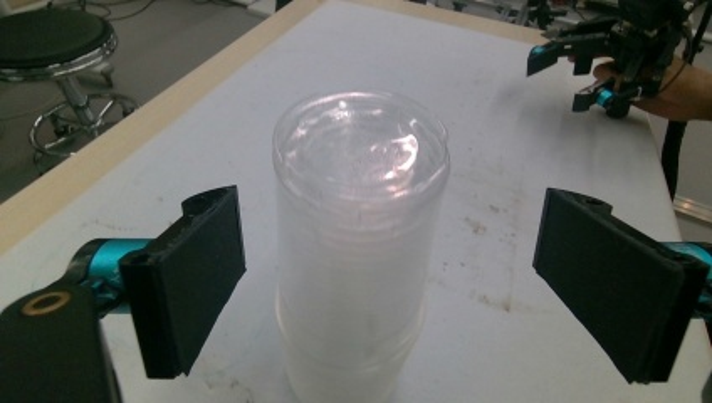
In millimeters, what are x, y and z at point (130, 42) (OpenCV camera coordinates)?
(-1084, -762, 1732)

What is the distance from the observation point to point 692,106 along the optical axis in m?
0.398

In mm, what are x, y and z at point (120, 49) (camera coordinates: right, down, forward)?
(-1099, -708, 1682)

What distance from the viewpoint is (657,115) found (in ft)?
1.421

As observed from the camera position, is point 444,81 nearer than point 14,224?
No

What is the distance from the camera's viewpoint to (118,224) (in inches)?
11.70

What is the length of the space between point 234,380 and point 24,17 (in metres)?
1.236

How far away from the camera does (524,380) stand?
0.237m

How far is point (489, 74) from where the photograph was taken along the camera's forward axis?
501 millimetres

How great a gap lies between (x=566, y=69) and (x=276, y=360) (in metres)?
0.552

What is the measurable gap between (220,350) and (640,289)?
0.769 ft

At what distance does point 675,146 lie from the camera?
42.7cm

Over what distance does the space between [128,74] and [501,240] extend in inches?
69.15

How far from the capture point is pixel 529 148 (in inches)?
15.74

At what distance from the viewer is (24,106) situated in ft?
4.530

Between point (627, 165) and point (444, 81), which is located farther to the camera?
point (444, 81)

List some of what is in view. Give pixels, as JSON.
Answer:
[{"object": "cups", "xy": [356, 252]}]

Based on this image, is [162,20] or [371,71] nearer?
[371,71]
